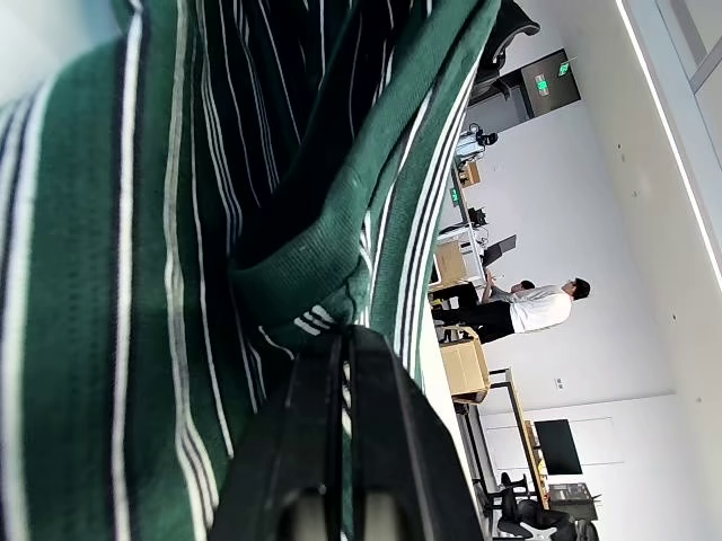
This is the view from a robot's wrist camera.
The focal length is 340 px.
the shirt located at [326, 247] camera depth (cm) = 8.5
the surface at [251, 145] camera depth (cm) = 14.2
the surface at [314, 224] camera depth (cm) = 8.5
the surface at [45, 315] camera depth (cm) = 7.8
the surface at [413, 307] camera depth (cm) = 13.3
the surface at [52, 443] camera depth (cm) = 8.0
